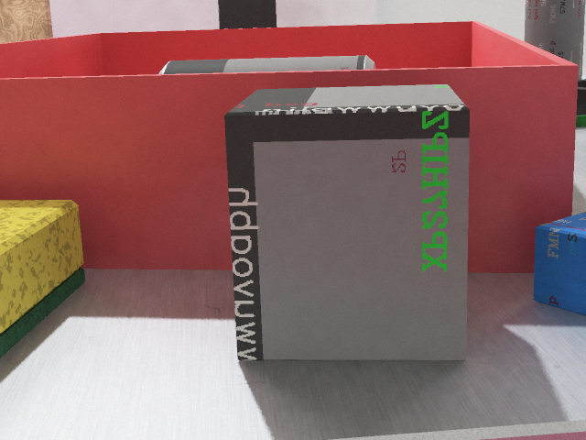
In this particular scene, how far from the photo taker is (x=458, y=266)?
23.6 centimetres

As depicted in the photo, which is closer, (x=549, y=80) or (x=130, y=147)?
(x=549, y=80)

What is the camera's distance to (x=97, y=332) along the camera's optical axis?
0.905ft

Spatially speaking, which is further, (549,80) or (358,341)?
(549,80)

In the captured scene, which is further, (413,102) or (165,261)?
(165,261)

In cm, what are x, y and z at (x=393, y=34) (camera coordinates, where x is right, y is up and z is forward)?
(10.2, 18.9, 88.4)

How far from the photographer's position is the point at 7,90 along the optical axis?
0.331m

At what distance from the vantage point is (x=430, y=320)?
24.0 cm

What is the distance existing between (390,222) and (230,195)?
44 millimetres

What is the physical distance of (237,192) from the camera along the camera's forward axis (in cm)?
23.7

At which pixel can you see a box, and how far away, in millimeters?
[350,224], 236 millimeters

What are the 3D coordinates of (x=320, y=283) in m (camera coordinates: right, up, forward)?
(0.008, -0.018, 0.241)

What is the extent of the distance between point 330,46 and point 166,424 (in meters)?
0.724

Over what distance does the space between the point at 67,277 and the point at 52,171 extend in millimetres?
49

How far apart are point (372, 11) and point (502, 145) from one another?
5903mm

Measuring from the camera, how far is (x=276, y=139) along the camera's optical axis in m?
0.232

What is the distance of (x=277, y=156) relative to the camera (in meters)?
0.233

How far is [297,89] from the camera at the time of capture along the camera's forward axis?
0.287m
